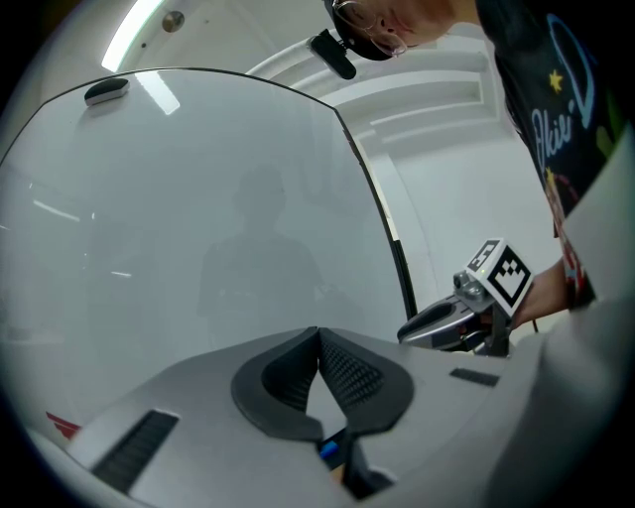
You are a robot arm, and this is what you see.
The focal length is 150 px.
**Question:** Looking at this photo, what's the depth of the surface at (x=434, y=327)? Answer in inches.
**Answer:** 5.8 inches

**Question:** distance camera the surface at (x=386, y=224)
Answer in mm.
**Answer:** 363 millimetres

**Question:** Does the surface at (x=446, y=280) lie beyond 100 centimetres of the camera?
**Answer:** No

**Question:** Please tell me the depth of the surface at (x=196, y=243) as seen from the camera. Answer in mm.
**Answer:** 146 millimetres

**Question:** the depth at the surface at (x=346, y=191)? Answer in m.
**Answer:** 0.315 metres

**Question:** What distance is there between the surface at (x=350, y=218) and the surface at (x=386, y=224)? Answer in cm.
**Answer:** 13.0 centimetres

